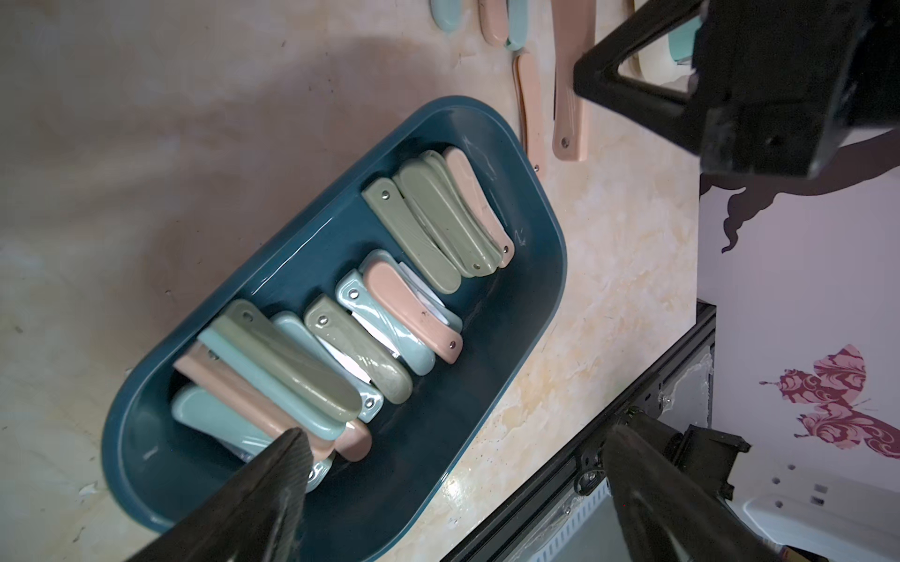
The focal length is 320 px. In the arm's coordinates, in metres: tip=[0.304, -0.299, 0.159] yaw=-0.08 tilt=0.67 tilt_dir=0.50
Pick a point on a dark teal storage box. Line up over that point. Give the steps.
Dark teal storage box: at (370, 498)
Spot straight below the gripper: (341, 335)
Offset right in the picture ≈ 0.009 m
Offset up in the picture ≈ -0.101 m
Picture right, in the arm's axes = (cos(yaw), sin(yaw)) = (cos(-0.08), sin(-0.08)) = (0.997, -0.080)
Picture up, in the arm's axes = (-sin(yaw), cos(yaw)) = (0.080, 0.997)
Move = offset right · picture right + offset up · picture up = 0.009 · (0.997, -0.080) + (-0.101) · (0.080, 0.997) = (0.001, -0.101) m
New position = tip + move = (0.304, -0.299) + (0.001, -0.101) = (0.305, -0.400) m
Distance to move = √(0.001² + (-0.101)²) = 0.101 m
Already lined up (within 0.02 m)? 0.101 ≥ 0.02, so no
